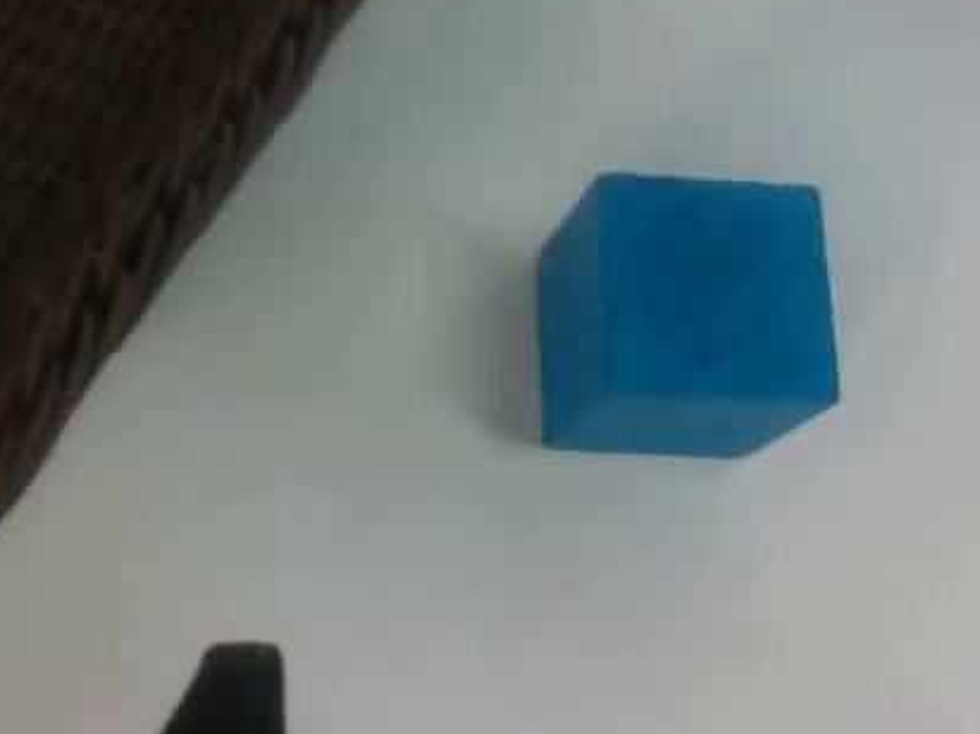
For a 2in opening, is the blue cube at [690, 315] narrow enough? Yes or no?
No.
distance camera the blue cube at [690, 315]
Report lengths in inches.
Approximately 11.8in.
